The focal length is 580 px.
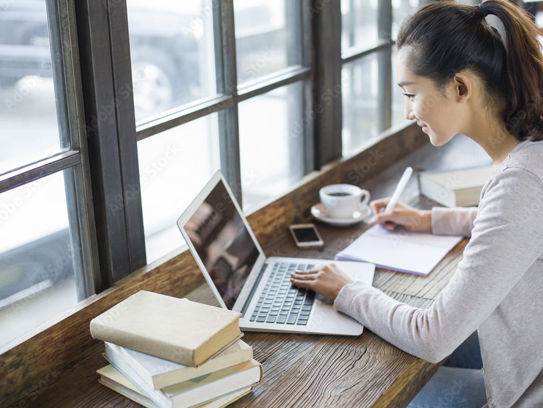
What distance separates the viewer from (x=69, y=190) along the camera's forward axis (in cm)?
110

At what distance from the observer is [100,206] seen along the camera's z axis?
114 centimetres

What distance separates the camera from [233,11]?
4.70 ft

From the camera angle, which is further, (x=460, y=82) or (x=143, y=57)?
(x=143, y=57)

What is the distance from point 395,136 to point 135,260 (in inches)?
51.9

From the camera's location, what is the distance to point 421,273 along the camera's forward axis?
1.40 m

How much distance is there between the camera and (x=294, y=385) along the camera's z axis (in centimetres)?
102

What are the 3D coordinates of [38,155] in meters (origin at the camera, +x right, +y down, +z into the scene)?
(-0.42, -0.09, 1.04)

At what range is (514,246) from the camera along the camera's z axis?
38.9 inches

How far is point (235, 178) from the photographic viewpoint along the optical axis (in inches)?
60.7

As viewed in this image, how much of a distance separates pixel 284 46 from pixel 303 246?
604 millimetres

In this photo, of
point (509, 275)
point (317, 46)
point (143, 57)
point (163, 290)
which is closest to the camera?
point (509, 275)

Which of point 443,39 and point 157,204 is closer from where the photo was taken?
point 443,39

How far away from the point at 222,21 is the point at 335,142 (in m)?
0.62

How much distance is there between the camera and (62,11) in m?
1.01

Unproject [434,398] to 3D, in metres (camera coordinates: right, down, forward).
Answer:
(0.37, 0.44, 1.31)

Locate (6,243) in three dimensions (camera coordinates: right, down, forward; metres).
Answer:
(-0.46, 0.07, 1.01)

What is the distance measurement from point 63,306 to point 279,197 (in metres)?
0.70

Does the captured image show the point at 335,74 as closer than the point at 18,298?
No

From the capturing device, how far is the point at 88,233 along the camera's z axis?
3.75 feet

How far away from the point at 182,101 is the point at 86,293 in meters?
0.52

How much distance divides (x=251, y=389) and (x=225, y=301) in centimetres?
24

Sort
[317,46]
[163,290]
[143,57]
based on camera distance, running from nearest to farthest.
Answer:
[163,290]
[317,46]
[143,57]
